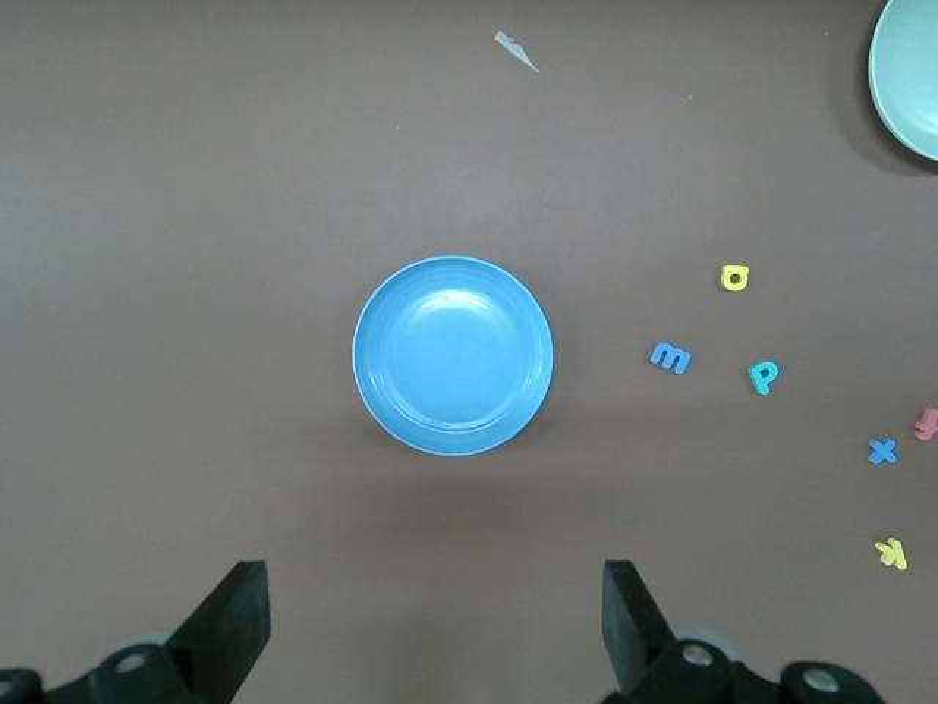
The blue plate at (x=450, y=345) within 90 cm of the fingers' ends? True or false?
true
